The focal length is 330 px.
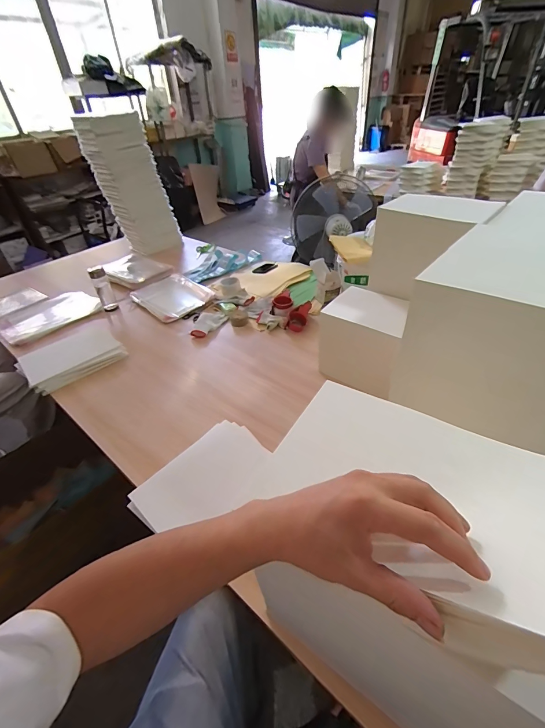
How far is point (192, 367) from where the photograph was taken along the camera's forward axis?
1.210m

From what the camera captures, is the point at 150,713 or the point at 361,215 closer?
the point at 150,713

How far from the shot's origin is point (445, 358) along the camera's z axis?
1.792 ft

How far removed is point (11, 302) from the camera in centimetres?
141.5

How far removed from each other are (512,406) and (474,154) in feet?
7.829

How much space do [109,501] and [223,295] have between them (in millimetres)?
945

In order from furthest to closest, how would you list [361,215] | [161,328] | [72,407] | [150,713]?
[361,215] > [161,328] > [72,407] > [150,713]

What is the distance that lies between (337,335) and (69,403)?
890 mm

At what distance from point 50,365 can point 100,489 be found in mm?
506

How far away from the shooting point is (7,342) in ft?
3.795

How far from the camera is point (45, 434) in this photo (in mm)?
1325

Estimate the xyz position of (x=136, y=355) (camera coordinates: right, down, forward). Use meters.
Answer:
(-0.478, -0.032, 1.146)

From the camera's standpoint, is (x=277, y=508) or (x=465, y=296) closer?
(x=277, y=508)

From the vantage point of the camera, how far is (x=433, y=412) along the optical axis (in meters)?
0.593

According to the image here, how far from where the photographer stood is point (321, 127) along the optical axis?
2272mm

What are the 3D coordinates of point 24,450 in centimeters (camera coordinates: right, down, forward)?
(-98.5, 34.0, 129.4)

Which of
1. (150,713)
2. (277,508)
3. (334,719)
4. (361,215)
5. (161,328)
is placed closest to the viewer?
(277,508)

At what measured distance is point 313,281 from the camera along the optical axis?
146.8 cm

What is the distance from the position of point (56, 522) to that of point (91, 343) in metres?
0.648

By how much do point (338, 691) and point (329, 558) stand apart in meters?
0.492

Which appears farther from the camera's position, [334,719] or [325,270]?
[325,270]

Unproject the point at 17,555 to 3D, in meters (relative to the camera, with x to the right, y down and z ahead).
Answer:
(-0.860, 0.644, 1.099)

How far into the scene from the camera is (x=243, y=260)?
1682 millimetres
